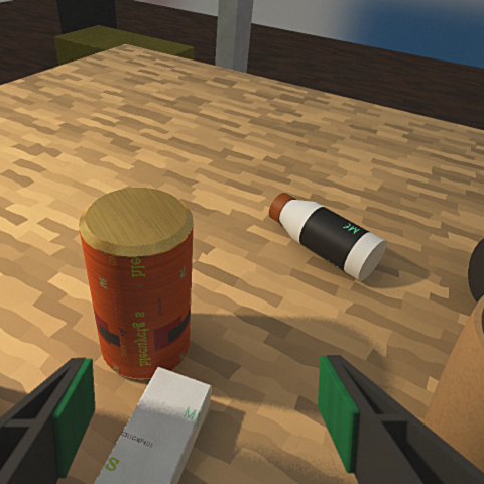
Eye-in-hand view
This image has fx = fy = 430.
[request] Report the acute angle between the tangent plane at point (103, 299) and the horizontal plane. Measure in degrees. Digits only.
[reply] 90
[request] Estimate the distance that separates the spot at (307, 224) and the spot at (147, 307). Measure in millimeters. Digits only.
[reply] 202
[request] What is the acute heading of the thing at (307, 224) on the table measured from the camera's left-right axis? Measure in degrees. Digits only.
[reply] 44
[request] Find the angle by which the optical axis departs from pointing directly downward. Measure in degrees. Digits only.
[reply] 51
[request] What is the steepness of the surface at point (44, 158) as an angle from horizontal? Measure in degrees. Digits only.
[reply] 0
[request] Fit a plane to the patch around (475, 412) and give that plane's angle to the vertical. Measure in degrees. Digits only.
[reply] 5
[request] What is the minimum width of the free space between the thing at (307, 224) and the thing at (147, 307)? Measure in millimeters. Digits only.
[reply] 144
